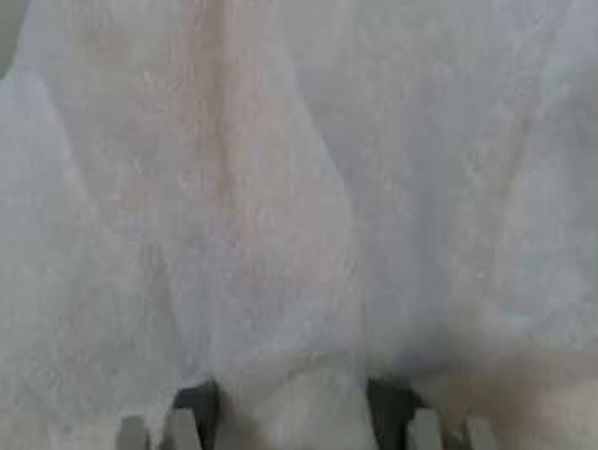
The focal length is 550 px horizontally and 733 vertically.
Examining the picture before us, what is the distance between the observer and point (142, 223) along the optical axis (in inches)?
7.98

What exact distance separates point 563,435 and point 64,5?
0.726ft

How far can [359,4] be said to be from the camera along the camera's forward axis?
205 millimetres

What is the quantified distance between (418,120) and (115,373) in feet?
0.412

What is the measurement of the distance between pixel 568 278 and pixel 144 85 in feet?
0.501

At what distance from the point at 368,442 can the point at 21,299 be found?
13.3 centimetres

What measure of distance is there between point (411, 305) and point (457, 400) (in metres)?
0.027

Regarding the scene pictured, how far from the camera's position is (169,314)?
0.197m

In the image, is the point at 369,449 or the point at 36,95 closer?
the point at 369,449

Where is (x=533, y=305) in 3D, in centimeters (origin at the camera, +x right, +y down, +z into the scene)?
(7.2, 1.9, 17.3)

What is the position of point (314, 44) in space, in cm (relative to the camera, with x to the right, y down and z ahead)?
(0.6, -5.1, 20.8)

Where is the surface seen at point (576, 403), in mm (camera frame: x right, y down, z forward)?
(86, 42, 174)

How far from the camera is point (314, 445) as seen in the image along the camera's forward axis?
172 millimetres

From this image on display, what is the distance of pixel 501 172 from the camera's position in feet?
0.584

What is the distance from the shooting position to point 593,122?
176 millimetres

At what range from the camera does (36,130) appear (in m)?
0.222

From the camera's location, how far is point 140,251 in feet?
0.660

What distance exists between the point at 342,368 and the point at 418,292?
0.031 m

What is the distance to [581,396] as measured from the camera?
0.174 meters

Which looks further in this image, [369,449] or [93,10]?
[93,10]
